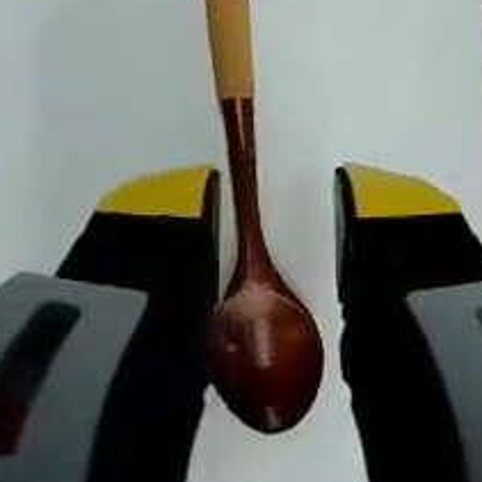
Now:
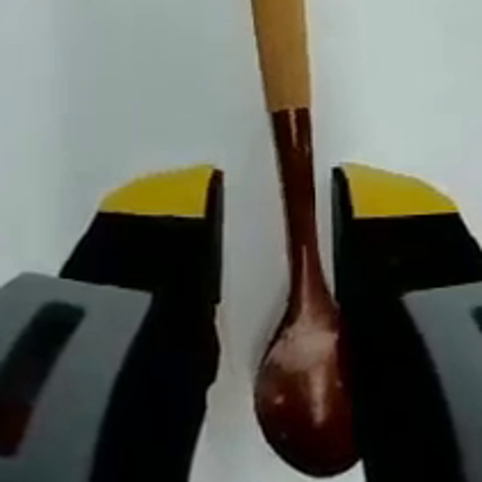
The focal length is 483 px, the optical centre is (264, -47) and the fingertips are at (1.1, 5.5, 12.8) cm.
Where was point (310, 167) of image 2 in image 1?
[254, 158]
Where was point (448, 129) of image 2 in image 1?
[374, 126]
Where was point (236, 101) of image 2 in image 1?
[191, 100]
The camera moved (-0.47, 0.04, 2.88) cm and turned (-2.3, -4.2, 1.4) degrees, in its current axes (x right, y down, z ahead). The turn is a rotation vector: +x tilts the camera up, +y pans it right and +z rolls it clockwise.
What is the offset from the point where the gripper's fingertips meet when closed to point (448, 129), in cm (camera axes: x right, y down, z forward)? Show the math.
Same point in image 1: (374, 126)
Lens distortion: too large to triangulate
Depth by eye ≈ 14.6 cm
Right of the camera ≈ 6.2 cm
Down from the camera ≈ 5.9 cm
Offset = (right, down, depth) − fingertips = (6.2, 5.9, 14.6) − (1.1, 5.5, 12.8) = (5.1, 0.4, 1.8) cm
If I closed now, would that point be between the fingertips? no
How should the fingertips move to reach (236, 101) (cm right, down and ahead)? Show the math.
Same point in image 1: (191, 100)
Lens distortion: small
Corrected for the turn = (191, 100) rotated by (2.3, 4.2, -1.4) degrees = (231, 79)
Disparity in y = 79 − 101 = -22 px
Pixels from centre = 79 − (-47) = 126 px
Depth = (focal length × move down − pixels from centre × move ahead) ÷ disparity = (483 × 0.04 − 126 × 2.88) ÷ (-22) = (19.32 − 362.88) ÷ (-22) = -343.56 ÷ (-22) = 15.6 cm
Right of the camera ≈ -0.9 cm
Down from the camera ≈ 5.0 cm
Offset = (right, down, depth) − fingertips = (-0.9, 5.0, 15.6) − (1.1, 5.5, 12.8) = (-2.0, -0.5, 2.8) cm
If I closed now, would that point be between the fingertips? no
